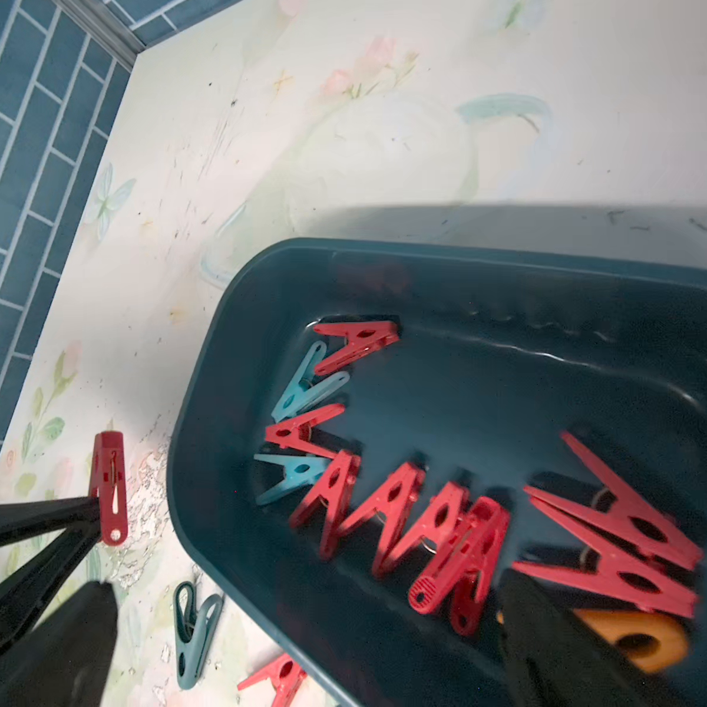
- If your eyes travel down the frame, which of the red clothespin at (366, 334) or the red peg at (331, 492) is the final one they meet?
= the red peg
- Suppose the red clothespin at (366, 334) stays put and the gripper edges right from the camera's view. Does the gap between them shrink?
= yes
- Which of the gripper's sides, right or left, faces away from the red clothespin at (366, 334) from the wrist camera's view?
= left
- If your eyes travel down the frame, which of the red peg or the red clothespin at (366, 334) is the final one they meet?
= the red peg
